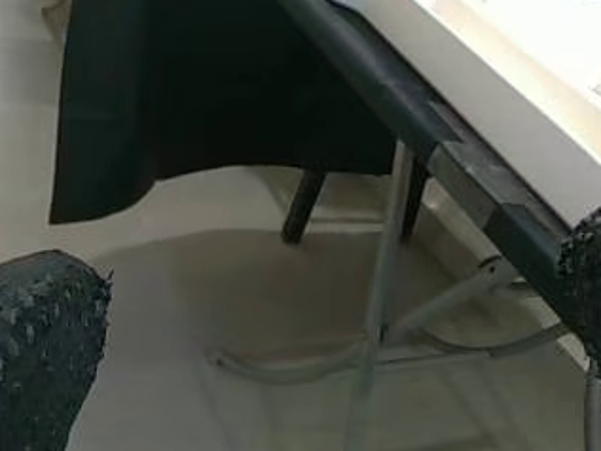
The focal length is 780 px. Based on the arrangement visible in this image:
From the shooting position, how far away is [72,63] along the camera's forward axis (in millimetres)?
972

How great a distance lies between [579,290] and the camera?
10.0 cm

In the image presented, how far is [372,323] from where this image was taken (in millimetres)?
837

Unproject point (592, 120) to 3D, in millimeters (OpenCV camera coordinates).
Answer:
(157, -57, 416)

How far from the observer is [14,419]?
2.87 inches

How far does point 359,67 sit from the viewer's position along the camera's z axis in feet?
1.734

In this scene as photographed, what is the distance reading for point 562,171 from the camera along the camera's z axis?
40.8 cm

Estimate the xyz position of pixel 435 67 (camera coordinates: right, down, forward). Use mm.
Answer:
(90, -105, 514)

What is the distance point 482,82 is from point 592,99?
0.224 feet

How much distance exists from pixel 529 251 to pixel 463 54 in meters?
0.156

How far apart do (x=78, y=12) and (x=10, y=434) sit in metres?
0.949

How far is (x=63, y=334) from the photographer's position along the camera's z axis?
0.287 feet

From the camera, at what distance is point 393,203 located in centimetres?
80.1

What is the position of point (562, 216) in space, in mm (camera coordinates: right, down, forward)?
(137, -5, 408)

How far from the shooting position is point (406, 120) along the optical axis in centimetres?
47.7
